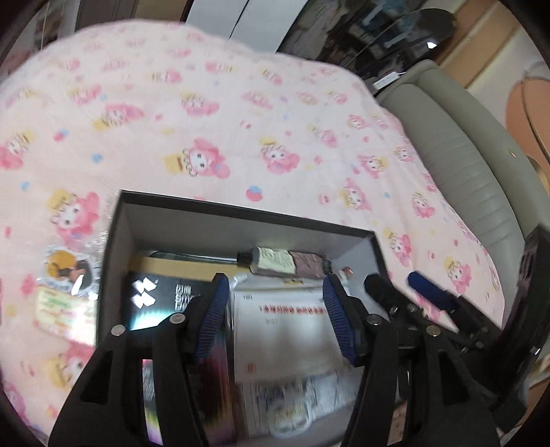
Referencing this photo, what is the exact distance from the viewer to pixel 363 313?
0.253 ft

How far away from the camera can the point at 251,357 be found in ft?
0.593

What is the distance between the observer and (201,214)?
184 millimetres

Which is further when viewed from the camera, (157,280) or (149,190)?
(149,190)

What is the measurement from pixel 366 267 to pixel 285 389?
7.47 inches

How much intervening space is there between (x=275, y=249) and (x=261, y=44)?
65.80 inches

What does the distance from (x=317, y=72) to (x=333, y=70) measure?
8.6cm

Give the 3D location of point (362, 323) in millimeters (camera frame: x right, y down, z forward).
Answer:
(36, 39, 72)

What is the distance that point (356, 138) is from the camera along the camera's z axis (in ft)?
1.876

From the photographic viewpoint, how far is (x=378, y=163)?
20.92 inches

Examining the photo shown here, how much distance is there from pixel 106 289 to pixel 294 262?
206 millimetres

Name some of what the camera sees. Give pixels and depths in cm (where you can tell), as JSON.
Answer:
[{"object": "black rectangular cardboard box", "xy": [241, 220], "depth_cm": 20.1}, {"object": "black printed box", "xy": [162, 299], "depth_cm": 17.2}, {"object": "pink cartoon-print blanket", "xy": [206, 120], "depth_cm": 35.4}, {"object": "clear sleeve", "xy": [285, 327]}, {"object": "grey-green padded headboard", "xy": [464, 165]}]

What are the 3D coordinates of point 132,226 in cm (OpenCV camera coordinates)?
(-14.3, 0.2, 18.1)

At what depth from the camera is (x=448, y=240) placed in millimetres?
407

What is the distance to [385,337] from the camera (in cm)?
6.1

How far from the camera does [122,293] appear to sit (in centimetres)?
15.3

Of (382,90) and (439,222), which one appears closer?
(439,222)

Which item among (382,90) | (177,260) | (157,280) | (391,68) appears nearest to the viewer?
(157,280)
